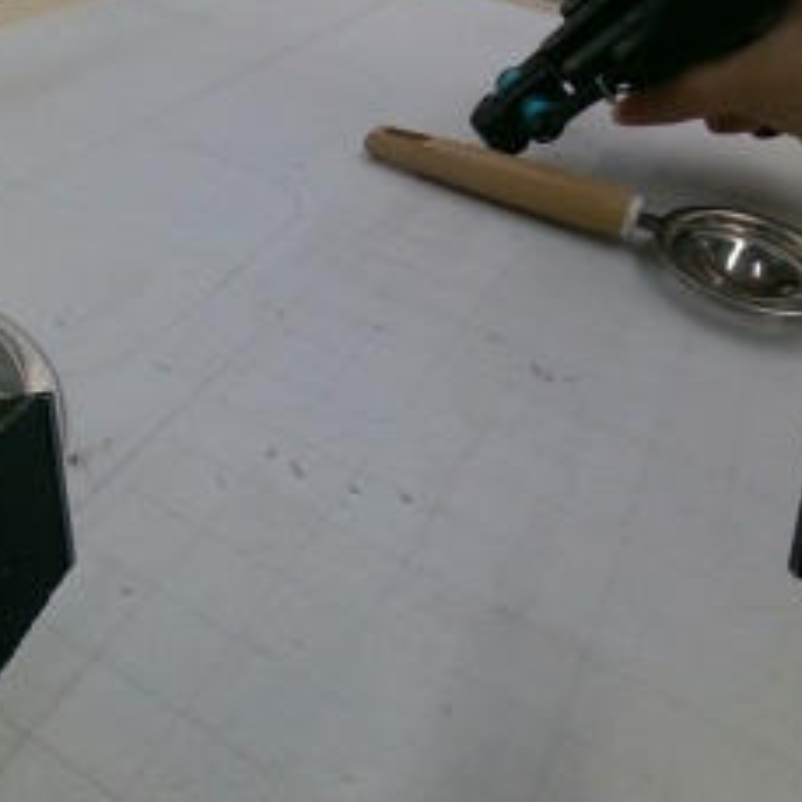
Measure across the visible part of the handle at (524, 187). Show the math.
Real size ≈ 12.7 cm
Endpoints: (365, 144), (635, 217)
Apparent size = √((635 - 365)² + (217 - 144)²) = 280 px
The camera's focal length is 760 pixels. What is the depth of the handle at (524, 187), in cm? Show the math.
Distance from the camera = focal length × real size / apparent size = 760 × 12.7 / 280 = 34.5 cm
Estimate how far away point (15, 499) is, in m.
0.08
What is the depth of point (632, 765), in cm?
16.1
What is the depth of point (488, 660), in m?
0.18
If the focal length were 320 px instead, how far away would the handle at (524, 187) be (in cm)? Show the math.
Distance from the camera = focal length × real size / apparent size = 320 × 12.7 / 280 = 14.5 cm
